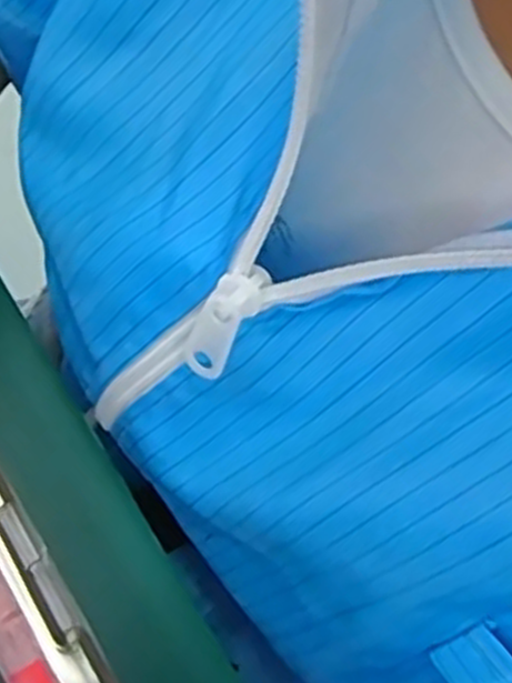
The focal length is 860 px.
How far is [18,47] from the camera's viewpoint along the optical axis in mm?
275

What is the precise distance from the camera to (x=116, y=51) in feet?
0.69

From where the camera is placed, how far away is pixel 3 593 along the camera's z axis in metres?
0.22

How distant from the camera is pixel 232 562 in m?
0.24

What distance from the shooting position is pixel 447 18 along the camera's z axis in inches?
6.80

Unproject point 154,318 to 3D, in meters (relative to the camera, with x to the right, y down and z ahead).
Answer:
(-0.025, -0.006, 0.207)

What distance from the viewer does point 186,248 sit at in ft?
0.64

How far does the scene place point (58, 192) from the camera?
230 mm

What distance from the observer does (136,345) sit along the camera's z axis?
217 millimetres

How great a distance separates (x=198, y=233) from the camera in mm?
192
